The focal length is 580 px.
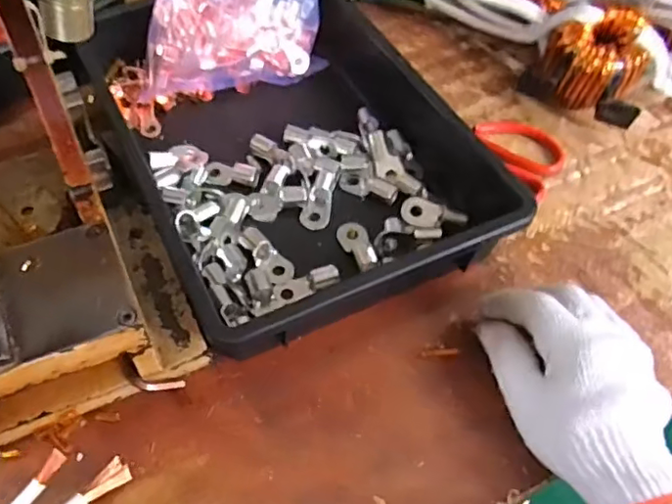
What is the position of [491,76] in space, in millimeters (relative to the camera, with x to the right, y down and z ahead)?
(146, -167, 609)

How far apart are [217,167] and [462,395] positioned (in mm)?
277

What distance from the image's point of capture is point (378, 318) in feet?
1.426

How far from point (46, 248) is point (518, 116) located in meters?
0.430

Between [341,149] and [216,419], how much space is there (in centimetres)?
25.7

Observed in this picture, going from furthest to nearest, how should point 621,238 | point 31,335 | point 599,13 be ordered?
point 599,13, point 621,238, point 31,335

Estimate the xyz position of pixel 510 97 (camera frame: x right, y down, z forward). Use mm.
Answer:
(159, -142, 590)

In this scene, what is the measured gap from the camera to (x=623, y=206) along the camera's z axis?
0.522 m

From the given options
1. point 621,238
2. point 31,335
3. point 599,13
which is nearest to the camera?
point 31,335

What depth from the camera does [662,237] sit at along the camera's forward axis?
500 mm

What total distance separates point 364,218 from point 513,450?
0.687 feet

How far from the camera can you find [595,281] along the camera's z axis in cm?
47.1

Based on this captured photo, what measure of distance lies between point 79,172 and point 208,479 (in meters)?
0.215

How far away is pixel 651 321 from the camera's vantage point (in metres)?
0.455

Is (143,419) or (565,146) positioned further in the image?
(565,146)

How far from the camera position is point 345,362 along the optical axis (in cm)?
41.0

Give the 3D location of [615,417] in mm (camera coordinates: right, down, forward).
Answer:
(157, 95, 345)

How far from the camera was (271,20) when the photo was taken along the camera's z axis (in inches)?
21.15

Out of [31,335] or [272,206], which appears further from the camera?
[272,206]

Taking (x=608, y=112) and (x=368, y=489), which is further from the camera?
(x=608, y=112)

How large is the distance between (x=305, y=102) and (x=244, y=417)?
0.345 metres

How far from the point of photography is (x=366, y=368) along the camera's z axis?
1.339 ft

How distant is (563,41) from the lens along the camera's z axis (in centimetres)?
55.3
